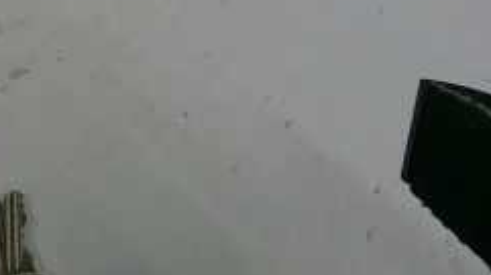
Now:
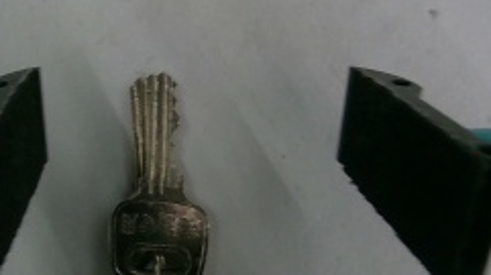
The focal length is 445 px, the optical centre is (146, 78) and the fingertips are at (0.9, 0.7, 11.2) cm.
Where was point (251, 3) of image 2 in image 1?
[71, 133]
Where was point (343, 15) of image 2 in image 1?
[130, 128]
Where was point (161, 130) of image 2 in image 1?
[13, 227]
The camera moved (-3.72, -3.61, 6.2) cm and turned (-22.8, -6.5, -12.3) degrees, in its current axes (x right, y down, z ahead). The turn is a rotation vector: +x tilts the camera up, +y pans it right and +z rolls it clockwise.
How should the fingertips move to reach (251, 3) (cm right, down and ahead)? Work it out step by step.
Same point in image 1: (71, 133)
Lens distortion: small
Without the rotation = (71, 133) rotated by (22.8, 6.5, 12.3) degrees = (130, -58)
Shift in x = 130 - 251 = -121 px
Pixels from centre = 130 - 146 = -16 px
Depth = (focal length · move right - pixels from centre · move ahead) / shift = (445 · (-3.72) - (-16) · 6.2) / (-121) = (-1655.4 - (-99.2)) / (-121) = -1556.2 / (-121) = 12.9 cm
Right of the camera = (x - centre x) · depth / focal length = (251 - 146) · 12.9 / 445 = 3.0 cm
Down from the camera = (y - centre y) · depth / focal length = (3 - 78) · 12.9 / 445 = -2.2 cm
Offset = (right, down, depth) - fingertips = (3.0, -2.2, 12.9) - (0.9, 0.7, 11.2) = (2.1, -2.9, 1.7) cm
Would closing now pinch that exact spot? no
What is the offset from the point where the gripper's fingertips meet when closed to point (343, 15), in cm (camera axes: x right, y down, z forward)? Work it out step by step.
Same point in image 1: (130, 128)
Lens distortion: small
Without the rotation = (130, 128) rotated by (22.8, 6.5, 12.3) degrees = (190, -51)
Shift in x = 190 - 343 = -153 px
Pixels from centre = 190 - 146 = 44 px
Depth = (focal length · move right - pixels from centre · move ahead) / shift = (445 · (-3.72) - 44 · 6.2) / (-153) = (-1655.4 - 272.8) / (-153) = -1928.2 / (-153) = 12.6 cm
Right of the camera = (x - centre x) · depth / focal length = (343 - 146) · 12.6 / 445 = 5.6 cm
Down from the camera = (y - centre y) · depth / focal length = (15 - 78) · 12.6 / 445 = -1.8 cm
Offset = (right, down, depth) - fingertips = (5.6, -1.8, 12.6) - (0.9, 0.7, 11.2) = (4.7, -2.5, 1.4) cm
Would closing now pinch that exact spot? no
